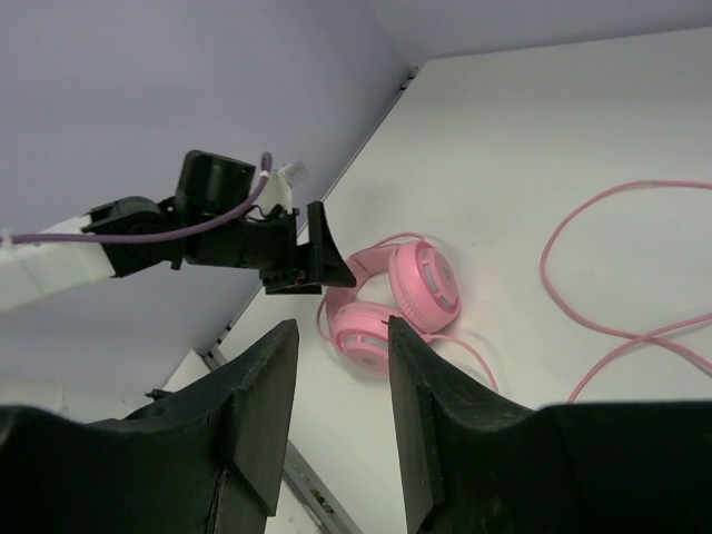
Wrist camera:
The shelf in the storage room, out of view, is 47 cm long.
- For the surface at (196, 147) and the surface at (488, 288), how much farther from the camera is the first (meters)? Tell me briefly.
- About 0.227 metres.
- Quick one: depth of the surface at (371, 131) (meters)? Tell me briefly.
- Depth: 0.909 metres.
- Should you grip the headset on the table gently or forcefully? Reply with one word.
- Gently
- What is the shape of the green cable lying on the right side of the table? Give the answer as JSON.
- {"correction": "the cable on the right is pink, not green", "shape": "a loop that crosses over itself"}
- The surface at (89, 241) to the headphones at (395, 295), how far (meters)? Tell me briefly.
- Straight line: 0.292 metres.
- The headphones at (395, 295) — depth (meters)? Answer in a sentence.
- I'd say 0.464 metres.
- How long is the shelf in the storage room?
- The shelf in the storage room is 47 cm long.
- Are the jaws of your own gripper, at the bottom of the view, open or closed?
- Open, with a gap
